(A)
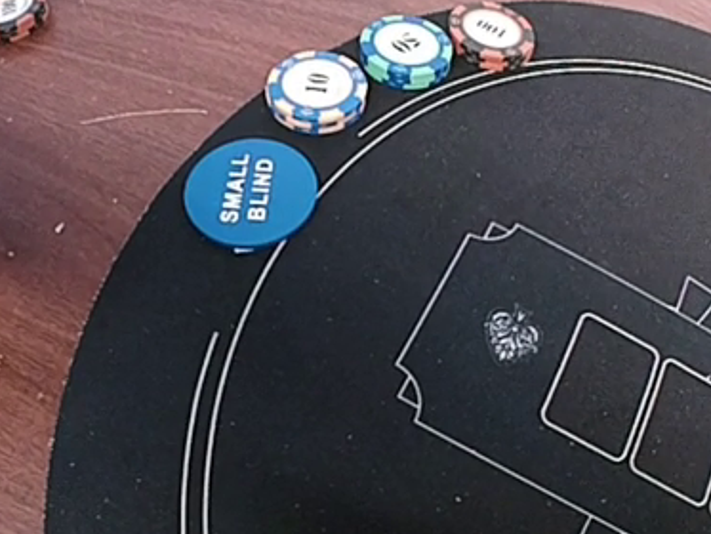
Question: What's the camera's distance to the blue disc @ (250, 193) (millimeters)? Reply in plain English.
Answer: Roughly 233 mm from the viewpoint.

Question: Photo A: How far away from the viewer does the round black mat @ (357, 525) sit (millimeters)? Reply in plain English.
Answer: That's 182 mm.

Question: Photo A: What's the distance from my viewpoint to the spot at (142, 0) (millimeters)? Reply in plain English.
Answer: Roughly 299 mm from the viewpoint.

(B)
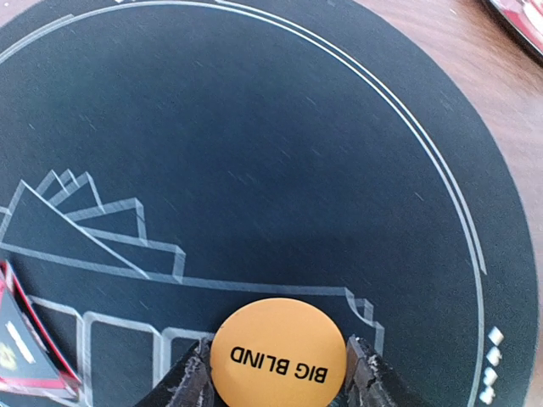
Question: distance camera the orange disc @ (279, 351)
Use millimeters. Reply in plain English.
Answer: Roughly 88 mm from the viewpoint.

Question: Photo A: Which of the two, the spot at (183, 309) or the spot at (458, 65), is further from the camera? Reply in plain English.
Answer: That's the spot at (458, 65).

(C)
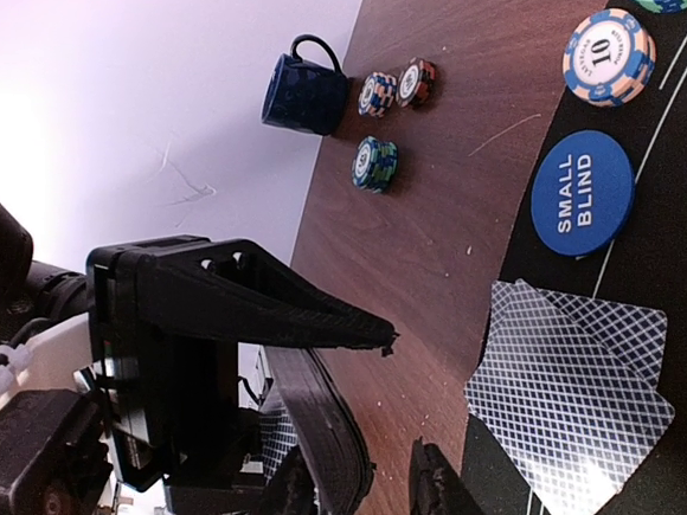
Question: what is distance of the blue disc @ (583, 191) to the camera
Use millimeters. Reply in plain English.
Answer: Its depth is about 128 mm.

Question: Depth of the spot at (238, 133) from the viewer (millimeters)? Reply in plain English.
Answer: Around 550 mm.

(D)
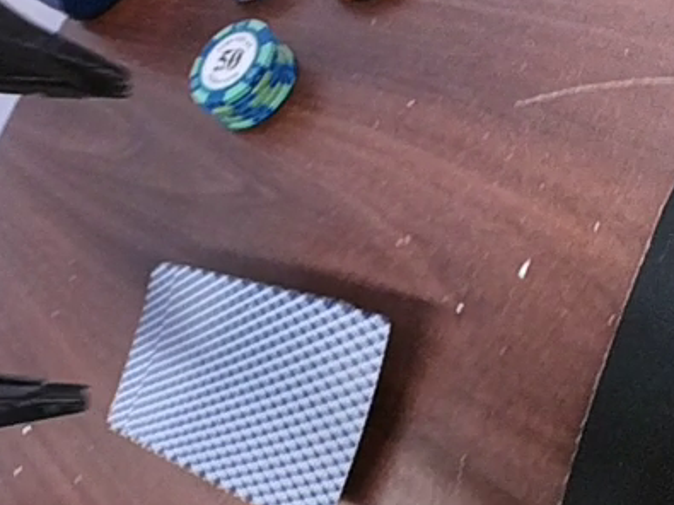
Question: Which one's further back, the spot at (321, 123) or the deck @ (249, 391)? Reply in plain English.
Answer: I'd go with the spot at (321, 123).

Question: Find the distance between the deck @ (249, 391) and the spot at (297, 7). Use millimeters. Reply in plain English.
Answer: My estimate is 166 mm.

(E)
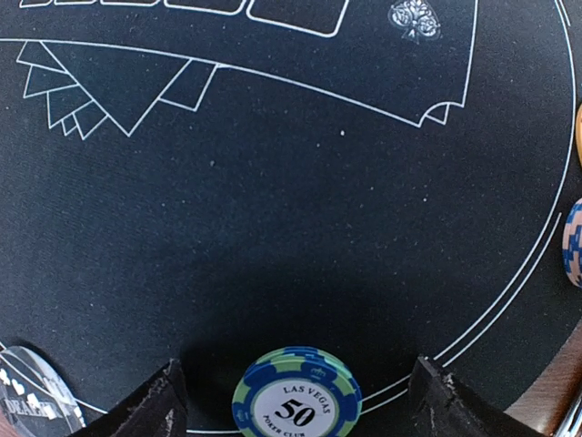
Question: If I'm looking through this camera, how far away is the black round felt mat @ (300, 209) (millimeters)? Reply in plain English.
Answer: The depth is 93 mm.

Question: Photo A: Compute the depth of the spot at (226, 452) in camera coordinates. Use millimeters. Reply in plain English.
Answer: Close to 190 mm.

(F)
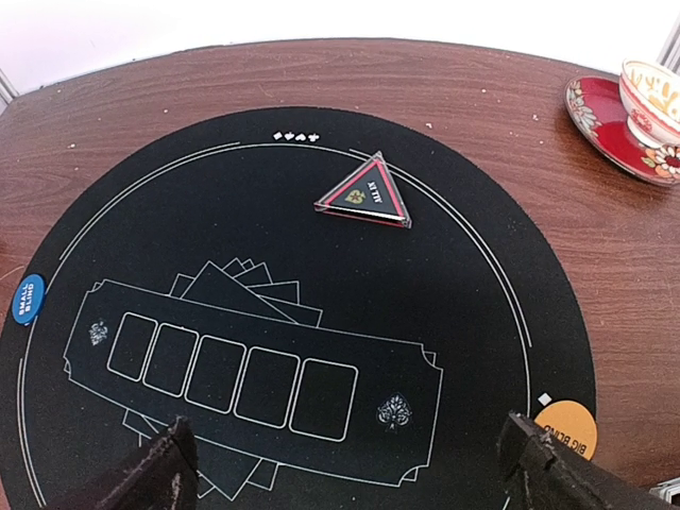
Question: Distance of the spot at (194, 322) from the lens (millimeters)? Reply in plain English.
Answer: Close to 226 mm.

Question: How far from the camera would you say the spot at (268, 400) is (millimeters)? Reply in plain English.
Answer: 200 mm, roughly.

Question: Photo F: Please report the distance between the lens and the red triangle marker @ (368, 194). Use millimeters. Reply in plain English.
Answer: 260 mm from the camera.

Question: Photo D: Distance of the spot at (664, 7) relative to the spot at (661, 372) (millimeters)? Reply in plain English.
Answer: I get 116 mm.

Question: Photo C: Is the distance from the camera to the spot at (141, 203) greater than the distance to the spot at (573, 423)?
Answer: yes

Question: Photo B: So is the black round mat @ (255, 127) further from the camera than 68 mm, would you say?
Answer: yes

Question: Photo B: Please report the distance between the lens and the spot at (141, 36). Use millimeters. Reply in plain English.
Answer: Its depth is about 126 mm.

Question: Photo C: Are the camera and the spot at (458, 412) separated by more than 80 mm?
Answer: yes

